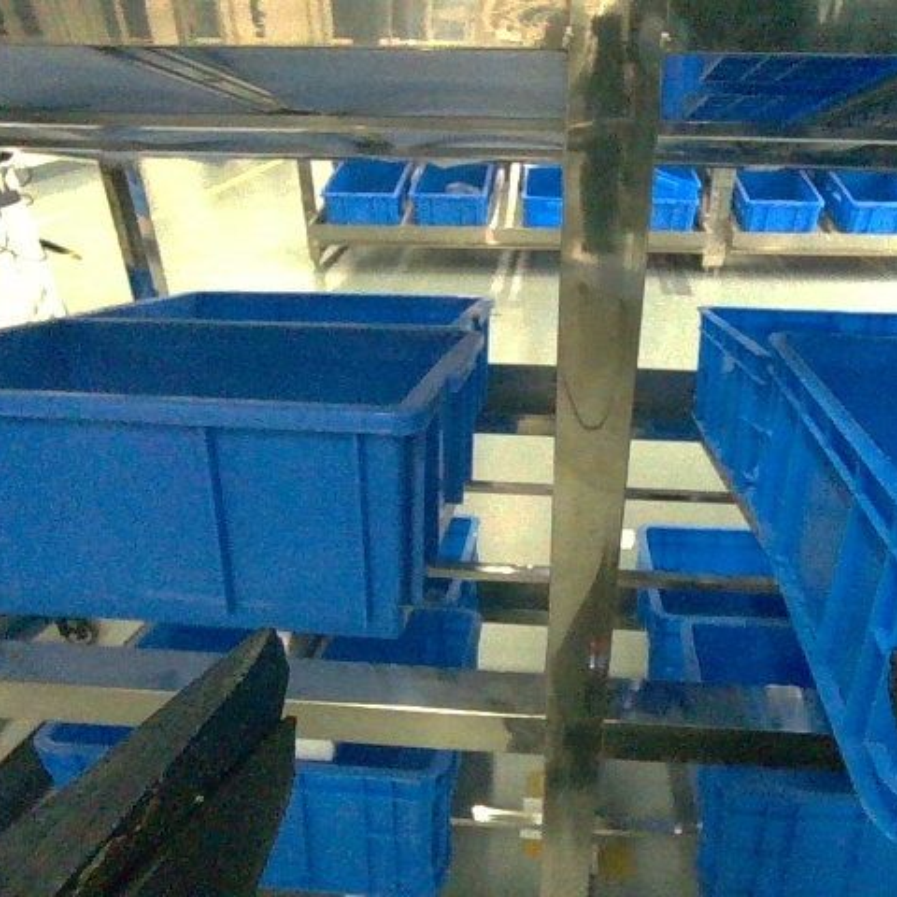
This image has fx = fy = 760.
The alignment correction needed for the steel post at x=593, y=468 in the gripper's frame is 2.2 cm right and 12.6 cm down.
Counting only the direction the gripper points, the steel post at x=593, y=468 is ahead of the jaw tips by 25.6 cm.
